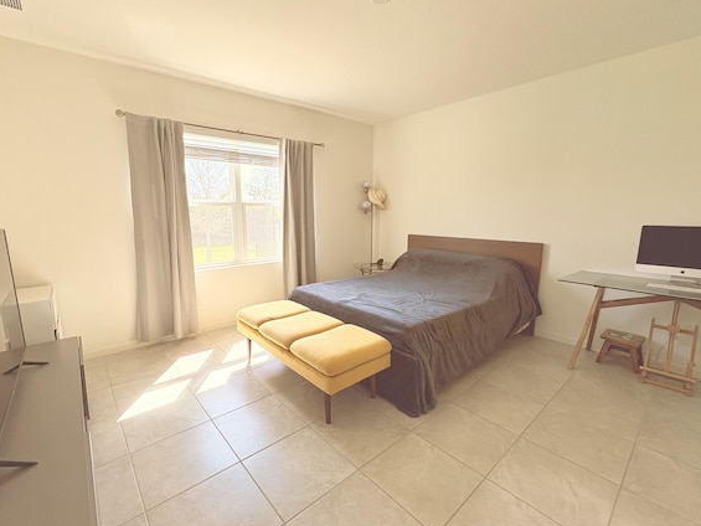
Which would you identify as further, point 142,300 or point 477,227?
point 477,227

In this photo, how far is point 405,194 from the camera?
4251 mm

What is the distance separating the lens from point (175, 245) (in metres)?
2.81

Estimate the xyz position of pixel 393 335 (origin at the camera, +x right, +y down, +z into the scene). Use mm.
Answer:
(278, 478, 2088)

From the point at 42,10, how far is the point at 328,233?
308cm

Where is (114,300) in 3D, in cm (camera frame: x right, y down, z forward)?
(-211, 34, 268)

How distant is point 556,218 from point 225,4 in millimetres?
3172

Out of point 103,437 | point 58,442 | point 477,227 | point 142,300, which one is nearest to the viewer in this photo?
point 58,442

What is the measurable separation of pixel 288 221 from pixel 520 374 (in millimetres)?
2710

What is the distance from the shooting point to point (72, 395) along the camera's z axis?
1.24m

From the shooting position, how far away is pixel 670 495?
150 centimetres

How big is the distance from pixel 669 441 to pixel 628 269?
4.64ft

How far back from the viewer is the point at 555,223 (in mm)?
3095

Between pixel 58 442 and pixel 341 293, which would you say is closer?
pixel 58 442

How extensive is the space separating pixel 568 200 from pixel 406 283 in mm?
1653

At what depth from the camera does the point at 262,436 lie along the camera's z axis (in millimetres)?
1791

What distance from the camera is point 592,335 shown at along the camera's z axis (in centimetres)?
294

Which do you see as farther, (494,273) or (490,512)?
(494,273)

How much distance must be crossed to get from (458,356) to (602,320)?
1.66m

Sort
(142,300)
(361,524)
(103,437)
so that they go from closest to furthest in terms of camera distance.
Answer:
(361,524), (103,437), (142,300)

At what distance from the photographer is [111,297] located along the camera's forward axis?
8.70 ft

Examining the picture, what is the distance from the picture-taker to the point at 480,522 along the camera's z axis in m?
1.33

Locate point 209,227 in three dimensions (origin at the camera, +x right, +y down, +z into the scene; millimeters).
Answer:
(-1499, -373, 3212)
